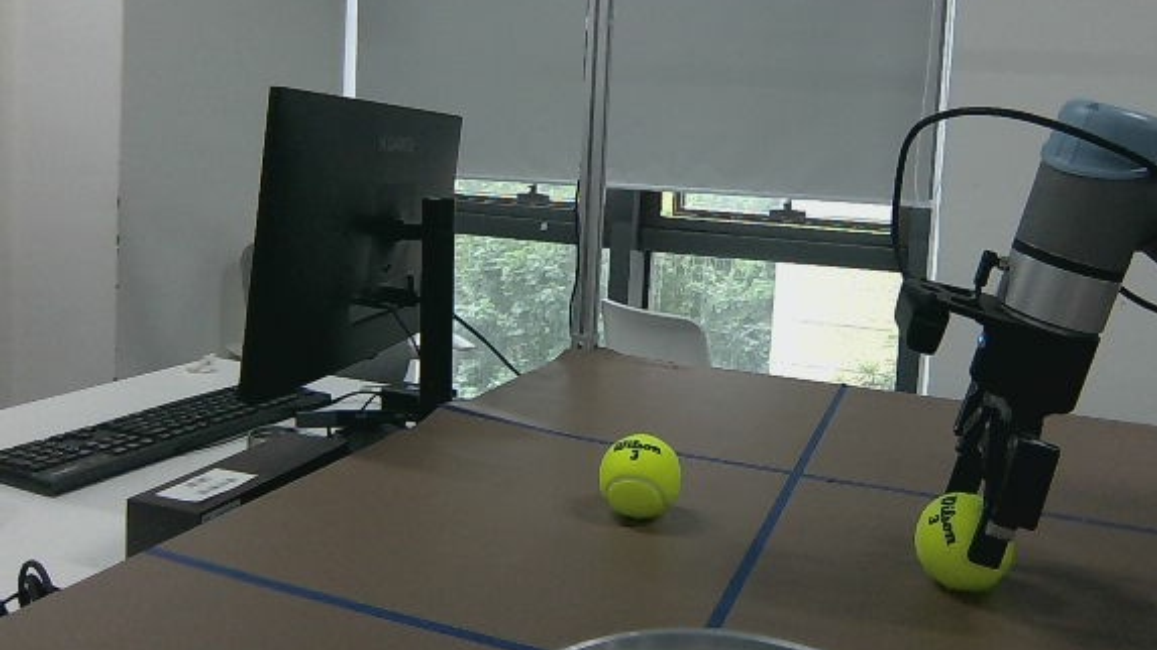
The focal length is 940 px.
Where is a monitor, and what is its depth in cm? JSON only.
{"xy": [352, 251], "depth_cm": 109.3}
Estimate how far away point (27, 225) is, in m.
2.21
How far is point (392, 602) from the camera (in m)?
0.62
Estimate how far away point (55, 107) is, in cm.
216.1
